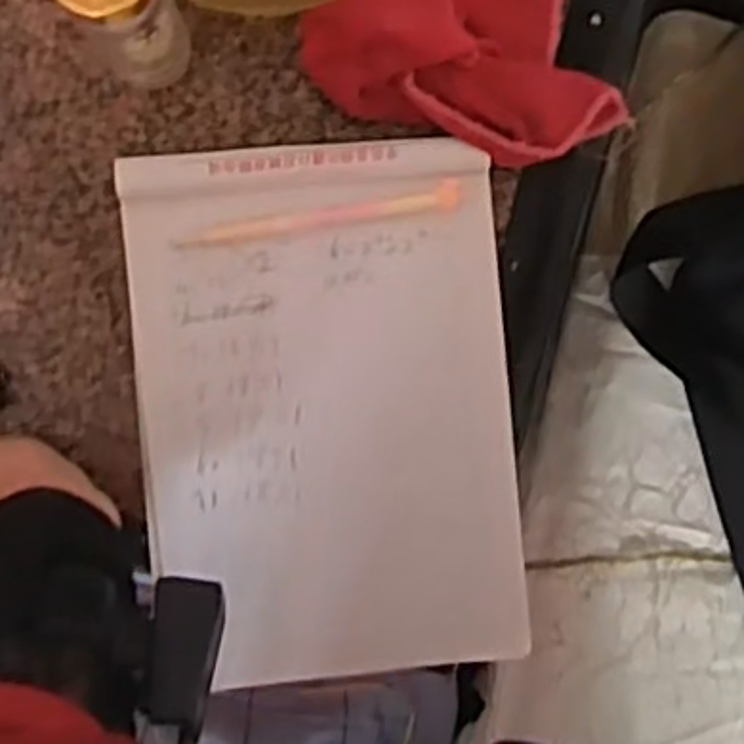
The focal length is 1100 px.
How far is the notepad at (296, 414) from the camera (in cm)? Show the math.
Edge pixels: (299, 146), (348, 676)
Actual span: about 27.6 cm
Apparent span = sqrt((348 - 299)^2 + (676 - 146)^2) = 532 px
Depth = focal length * actual span / apparent span = 1100 * 27.6 / 532 = 57.1 cm
